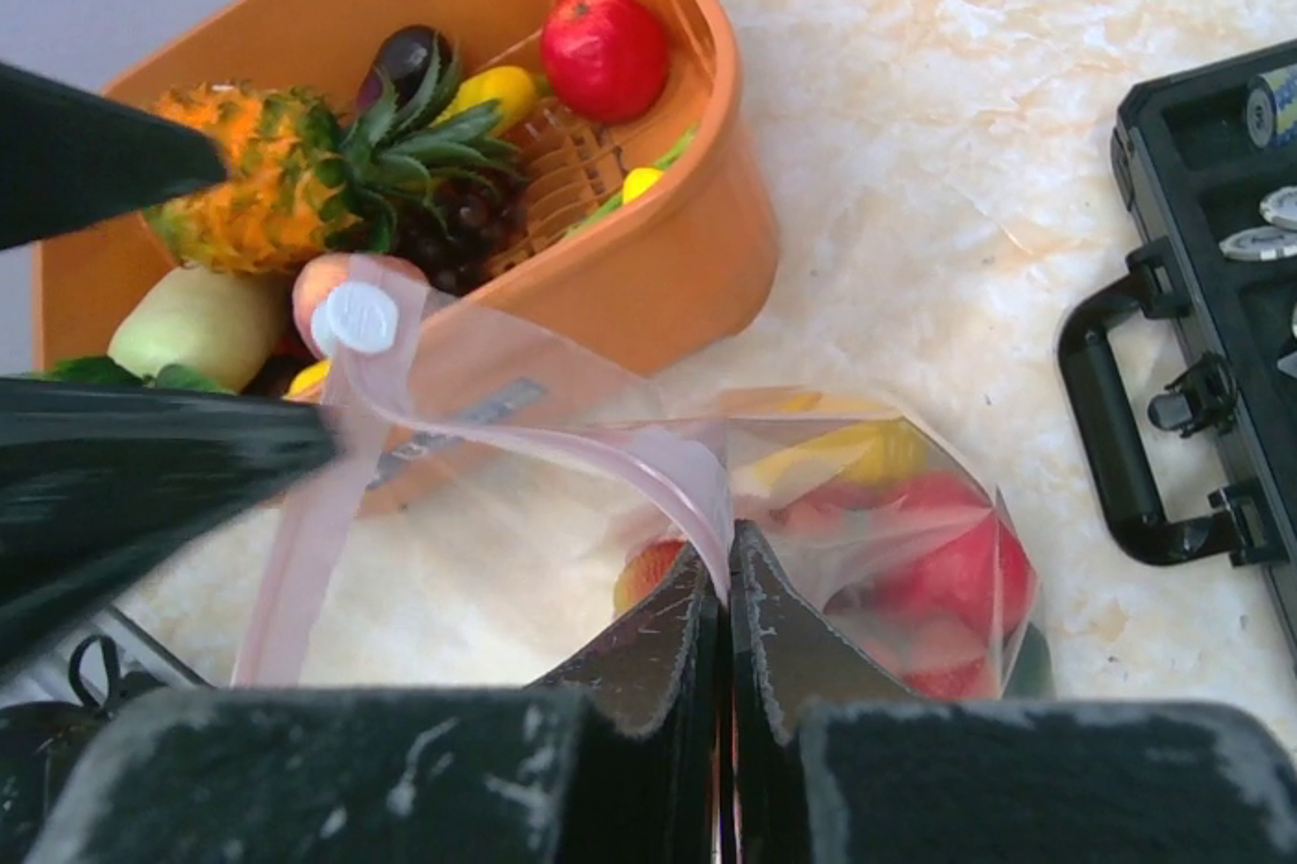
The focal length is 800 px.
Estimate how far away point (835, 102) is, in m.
0.517
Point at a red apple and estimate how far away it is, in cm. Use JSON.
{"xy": [604, 39], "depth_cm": 47.1}
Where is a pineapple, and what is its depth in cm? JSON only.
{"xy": [315, 197], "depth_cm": 41.0}
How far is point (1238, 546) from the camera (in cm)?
33.4
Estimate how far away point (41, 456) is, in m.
0.107
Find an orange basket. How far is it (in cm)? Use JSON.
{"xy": [642, 285], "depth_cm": 37.5}
